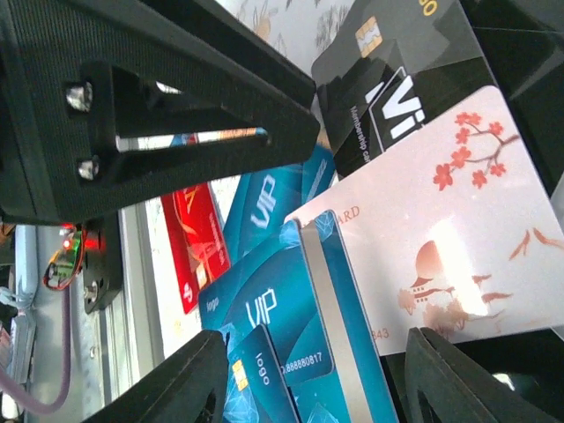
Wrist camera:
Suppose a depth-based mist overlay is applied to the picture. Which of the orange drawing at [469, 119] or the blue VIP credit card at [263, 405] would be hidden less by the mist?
the orange drawing
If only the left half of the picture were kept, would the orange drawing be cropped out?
yes
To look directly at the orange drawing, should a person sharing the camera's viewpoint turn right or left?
right
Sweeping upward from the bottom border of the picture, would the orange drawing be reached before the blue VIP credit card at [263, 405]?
no
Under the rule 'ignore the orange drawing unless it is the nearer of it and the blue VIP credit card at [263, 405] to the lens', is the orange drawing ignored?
no
